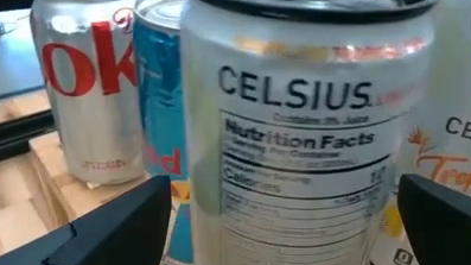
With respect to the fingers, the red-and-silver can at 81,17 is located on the left.
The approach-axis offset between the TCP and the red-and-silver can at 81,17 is 10.7 cm.
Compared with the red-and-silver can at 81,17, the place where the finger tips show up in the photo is lower.
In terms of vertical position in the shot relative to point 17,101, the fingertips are further down.
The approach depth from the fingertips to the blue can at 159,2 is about 5.7 cm.
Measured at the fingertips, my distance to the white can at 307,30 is 5.3 cm.
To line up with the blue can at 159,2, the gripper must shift left.
